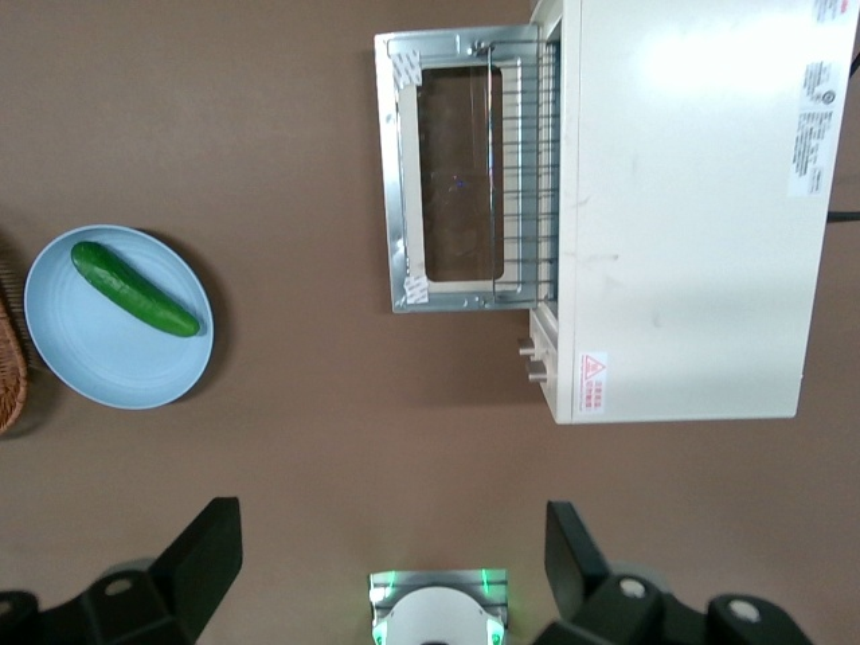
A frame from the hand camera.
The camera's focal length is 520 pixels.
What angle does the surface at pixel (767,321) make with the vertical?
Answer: approx. 89 deg
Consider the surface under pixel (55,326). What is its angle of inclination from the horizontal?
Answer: approx. 29 deg
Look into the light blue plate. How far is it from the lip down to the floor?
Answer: approx. 1.8 cm
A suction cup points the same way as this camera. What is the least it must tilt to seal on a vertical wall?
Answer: approx. 75 deg
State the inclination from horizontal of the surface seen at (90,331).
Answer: approx. 1 deg
